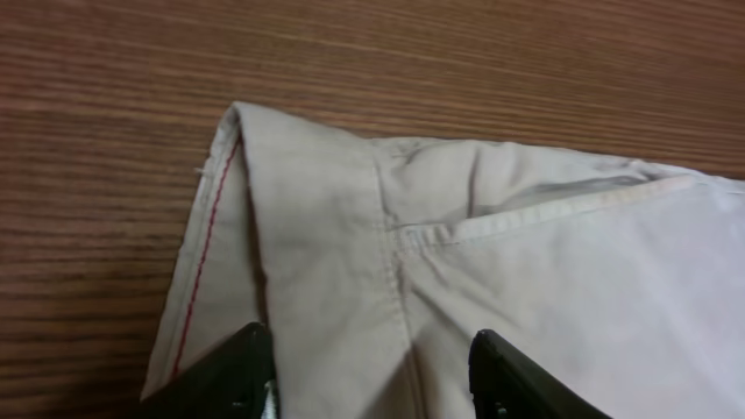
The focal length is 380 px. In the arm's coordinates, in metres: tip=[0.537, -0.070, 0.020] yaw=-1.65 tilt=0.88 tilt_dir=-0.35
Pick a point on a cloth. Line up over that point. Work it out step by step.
Cloth: at (402, 243)
Spot straight below the gripper: (348, 346)
Offset right in the picture ≈ 0.018 m
Offset up in the picture ≈ 0.035 m
Picture right, in the arm's axes = (cos(yaw), sin(yaw)) = (cos(-1.65), sin(-1.65)) = (-0.079, -0.997)
Picture up, in the arm's axes = (-sin(yaw), cos(yaw)) = (0.997, -0.079)
Move = offset right × picture right + offset up × picture up = 0.018 × (-0.079, -0.997) + 0.035 × (0.997, -0.079) = (0.033, -0.021) m
Goal = tip + move = (0.537, -0.070) + (0.033, -0.021) = (0.570, -0.091) m
Distance to move = √(0.033² + (-0.021)²) = 0.039 m
Lined up to begin with (within 0.02 m)? 0.039 ≥ 0.02, so no
